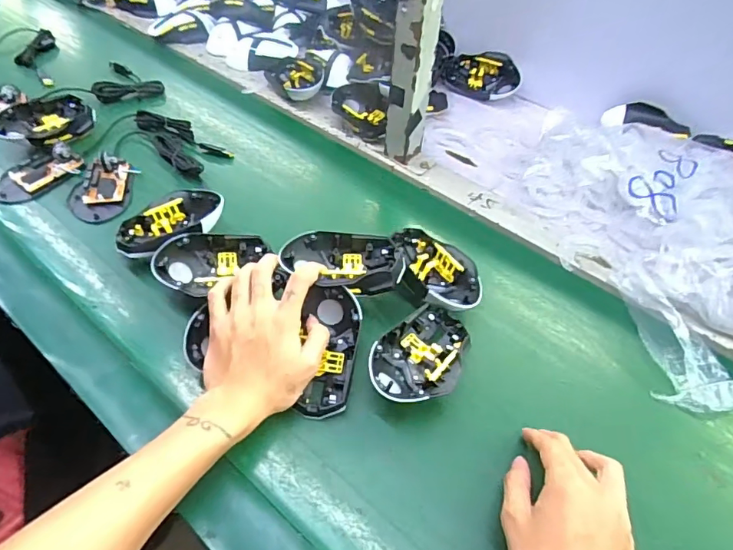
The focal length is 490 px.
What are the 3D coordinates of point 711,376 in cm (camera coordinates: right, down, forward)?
(33.0, 9.7, 47.5)

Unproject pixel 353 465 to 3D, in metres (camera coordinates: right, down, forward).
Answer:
(-0.011, 0.161, 0.416)

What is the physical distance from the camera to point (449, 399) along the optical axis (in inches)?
18.40

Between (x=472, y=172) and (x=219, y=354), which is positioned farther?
(x=472, y=172)

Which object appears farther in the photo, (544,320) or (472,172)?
(472,172)

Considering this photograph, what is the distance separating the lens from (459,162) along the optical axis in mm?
676

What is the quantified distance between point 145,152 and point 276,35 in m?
0.35

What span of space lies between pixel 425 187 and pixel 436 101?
0.573 feet

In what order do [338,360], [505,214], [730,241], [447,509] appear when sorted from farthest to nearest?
[505,214], [730,241], [338,360], [447,509]

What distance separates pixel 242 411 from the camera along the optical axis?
0.39 metres

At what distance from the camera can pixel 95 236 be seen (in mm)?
560

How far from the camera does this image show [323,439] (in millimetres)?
430

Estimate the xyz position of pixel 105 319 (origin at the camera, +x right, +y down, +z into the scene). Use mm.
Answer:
(-265, 46, 493)

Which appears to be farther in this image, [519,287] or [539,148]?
[539,148]

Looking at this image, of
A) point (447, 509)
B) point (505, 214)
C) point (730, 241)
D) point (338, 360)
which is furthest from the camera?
point (505, 214)

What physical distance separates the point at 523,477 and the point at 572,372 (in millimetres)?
141

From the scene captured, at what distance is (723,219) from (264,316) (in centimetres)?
48.9

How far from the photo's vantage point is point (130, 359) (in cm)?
46.7

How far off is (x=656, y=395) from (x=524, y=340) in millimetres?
127

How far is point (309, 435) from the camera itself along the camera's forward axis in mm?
431

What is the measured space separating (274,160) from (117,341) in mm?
317

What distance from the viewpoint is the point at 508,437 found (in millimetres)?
443

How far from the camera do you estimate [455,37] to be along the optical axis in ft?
2.56
